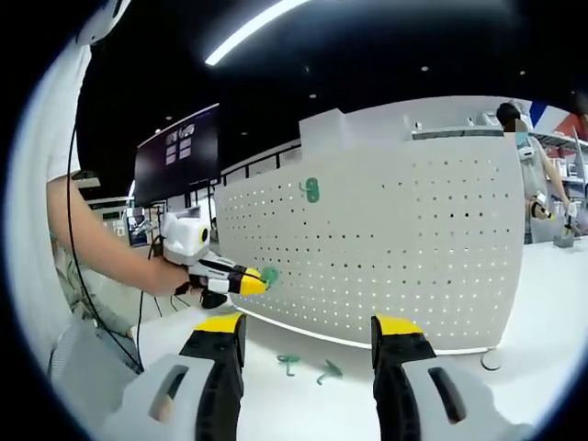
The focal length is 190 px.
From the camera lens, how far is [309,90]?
230.6 centimetres

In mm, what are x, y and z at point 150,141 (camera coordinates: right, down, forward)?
(-797, -439, 688)

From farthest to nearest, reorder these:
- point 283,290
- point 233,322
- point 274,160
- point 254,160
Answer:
point 254,160 > point 274,160 > point 283,290 > point 233,322

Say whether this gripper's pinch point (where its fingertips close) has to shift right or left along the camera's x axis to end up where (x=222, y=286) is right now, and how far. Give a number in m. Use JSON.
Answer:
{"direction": "left", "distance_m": 0.135}

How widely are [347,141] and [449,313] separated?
2861mm

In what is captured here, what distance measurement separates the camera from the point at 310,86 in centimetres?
222.4

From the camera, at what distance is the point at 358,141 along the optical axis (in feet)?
8.623

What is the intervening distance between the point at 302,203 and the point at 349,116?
2.919 metres

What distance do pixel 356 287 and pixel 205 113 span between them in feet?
2.722

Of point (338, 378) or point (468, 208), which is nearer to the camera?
point (468, 208)

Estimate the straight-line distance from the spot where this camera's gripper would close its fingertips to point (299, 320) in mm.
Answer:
325

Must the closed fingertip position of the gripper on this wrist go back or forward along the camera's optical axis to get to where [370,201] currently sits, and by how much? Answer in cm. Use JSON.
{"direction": "forward", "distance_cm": 16.6}

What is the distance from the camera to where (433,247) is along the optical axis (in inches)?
9.69

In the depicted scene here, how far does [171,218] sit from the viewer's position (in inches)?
9.46

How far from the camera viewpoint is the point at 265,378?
26.3 centimetres

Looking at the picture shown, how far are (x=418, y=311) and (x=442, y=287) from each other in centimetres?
6.0

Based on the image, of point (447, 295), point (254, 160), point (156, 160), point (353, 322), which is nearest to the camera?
point (447, 295)

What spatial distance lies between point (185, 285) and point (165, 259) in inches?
2.17

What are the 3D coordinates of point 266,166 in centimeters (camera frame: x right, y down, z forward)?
(-86.8, -134.9, 420.4)

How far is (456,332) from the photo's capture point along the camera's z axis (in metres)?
0.223

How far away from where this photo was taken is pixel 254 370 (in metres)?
0.282

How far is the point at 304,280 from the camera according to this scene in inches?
15.20

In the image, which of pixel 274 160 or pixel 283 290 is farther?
pixel 274 160

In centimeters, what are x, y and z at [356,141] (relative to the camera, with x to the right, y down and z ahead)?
(76.0, -127.8, 265.0)

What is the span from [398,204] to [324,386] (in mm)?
316

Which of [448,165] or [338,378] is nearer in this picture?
[448,165]

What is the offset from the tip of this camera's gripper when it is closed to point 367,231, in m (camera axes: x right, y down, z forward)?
(0.090, -0.048, 0.175)
